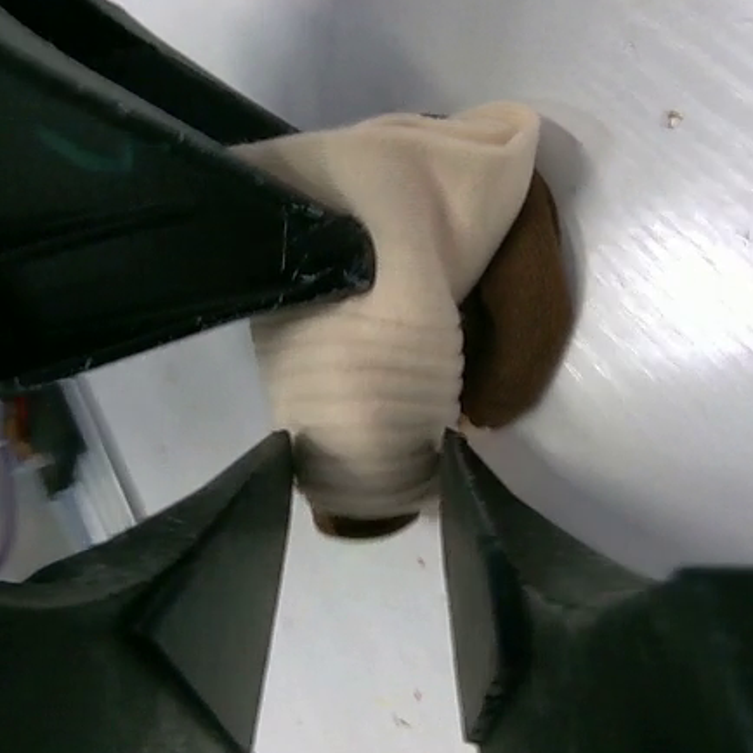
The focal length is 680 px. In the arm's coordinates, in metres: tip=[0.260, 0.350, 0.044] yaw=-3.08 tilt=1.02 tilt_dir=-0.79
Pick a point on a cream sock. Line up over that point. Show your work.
Cream sock: at (361, 370)
Where the gripper would land: (364, 450)
Error right in the picture ≈ 0.006 m
Error up in the picture ≈ 0.020 m
Picture right, in the arm's axes = (cos(yaw), sin(yaw)) = (cos(-3.08), sin(-3.08)) = (-0.998, -0.062)
Picture up, in the arm's axes = (-sin(yaw), cos(yaw)) = (0.062, -0.998)
Move = error right · picture right + error up · picture up = 0.006 · (-0.998, -0.062) + 0.020 · (0.062, -0.998) = (-0.005, -0.020) m
Target = tip + move = (0.260, 0.350) + (-0.005, -0.020) = (0.255, 0.330) m
Length of the move = √((-0.005)² + (-0.020)²) = 0.021 m
Lined up to begin with (within 0.02 m)? 0.021 ≥ 0.02, so no
